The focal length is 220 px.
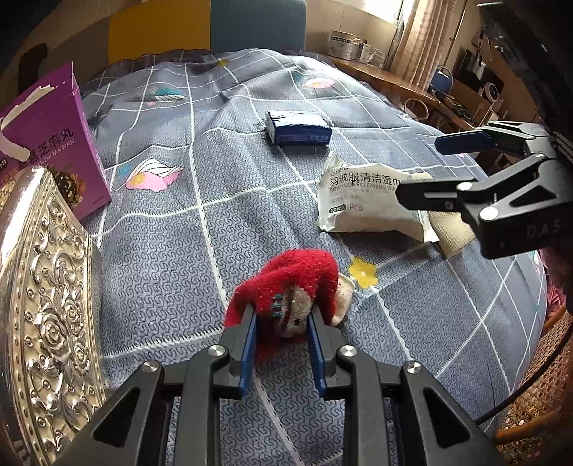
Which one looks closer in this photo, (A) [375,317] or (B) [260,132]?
(A) [375,317]

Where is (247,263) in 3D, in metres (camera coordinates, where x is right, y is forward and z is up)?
(-0.024, 0.154, -0.009)

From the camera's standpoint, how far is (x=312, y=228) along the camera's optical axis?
0.179m

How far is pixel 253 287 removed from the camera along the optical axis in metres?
0.104

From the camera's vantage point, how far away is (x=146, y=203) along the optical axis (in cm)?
16.4

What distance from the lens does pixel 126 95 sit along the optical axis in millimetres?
289

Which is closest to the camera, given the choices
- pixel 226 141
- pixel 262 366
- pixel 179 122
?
pixel 262 366

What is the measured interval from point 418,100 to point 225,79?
2.931 ft

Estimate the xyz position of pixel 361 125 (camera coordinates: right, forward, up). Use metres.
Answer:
(0.135, 0.309, 0.207)

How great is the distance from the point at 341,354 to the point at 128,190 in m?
0.214

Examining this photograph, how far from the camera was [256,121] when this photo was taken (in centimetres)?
26.9

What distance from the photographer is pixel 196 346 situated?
11.6 centimetres

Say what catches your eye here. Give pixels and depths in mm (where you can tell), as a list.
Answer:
- wooden desk (387, 76): 706 mm
- grey checked bedspread (161, 257): 144 mm
- purple carton (54, 139)
- silver embossed box (47, 305)
- wipes pack (362, 200): 173 mm

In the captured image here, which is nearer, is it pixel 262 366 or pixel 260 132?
pixel 262 366

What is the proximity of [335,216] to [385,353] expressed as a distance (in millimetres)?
114

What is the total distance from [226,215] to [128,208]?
0.091 meters

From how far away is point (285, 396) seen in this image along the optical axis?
0.354 feet

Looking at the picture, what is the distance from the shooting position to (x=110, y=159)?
19.5 centimetres
